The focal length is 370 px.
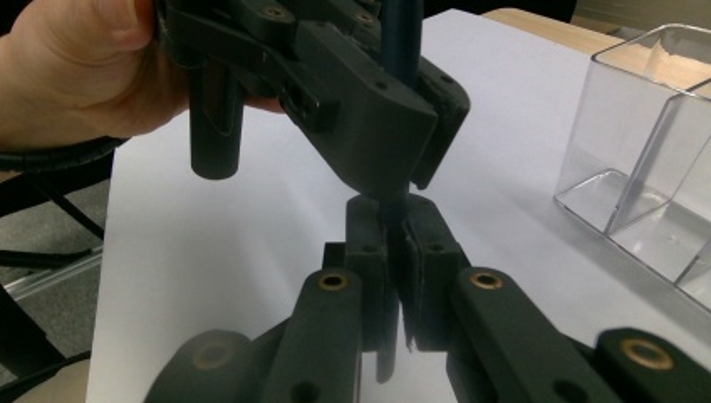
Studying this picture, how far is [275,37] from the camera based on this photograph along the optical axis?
0.08 meters

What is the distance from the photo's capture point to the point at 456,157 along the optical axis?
11.83 inches

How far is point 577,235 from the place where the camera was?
227 millimetres

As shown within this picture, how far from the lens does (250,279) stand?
243mm

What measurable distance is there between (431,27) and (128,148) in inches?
16.40

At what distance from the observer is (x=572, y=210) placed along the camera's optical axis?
23.8 centimetres

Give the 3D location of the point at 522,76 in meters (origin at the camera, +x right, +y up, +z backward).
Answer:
(0.173, 0.128, -0.374)

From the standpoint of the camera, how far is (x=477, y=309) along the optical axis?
0.06 m

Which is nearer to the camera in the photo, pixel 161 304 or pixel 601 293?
pixel 601 293

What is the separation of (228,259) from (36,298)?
53.08 inches

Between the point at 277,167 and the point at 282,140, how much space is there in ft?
0.14

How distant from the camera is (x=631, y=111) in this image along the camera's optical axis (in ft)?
0.57

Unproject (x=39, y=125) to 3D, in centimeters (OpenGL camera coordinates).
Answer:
(-15.3, 3.7, -17.6)

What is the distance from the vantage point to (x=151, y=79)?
0.16 metres

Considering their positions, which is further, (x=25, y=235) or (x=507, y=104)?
(x=25, y=235)

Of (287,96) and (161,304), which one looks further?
(161,304)

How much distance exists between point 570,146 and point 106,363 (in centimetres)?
30.6
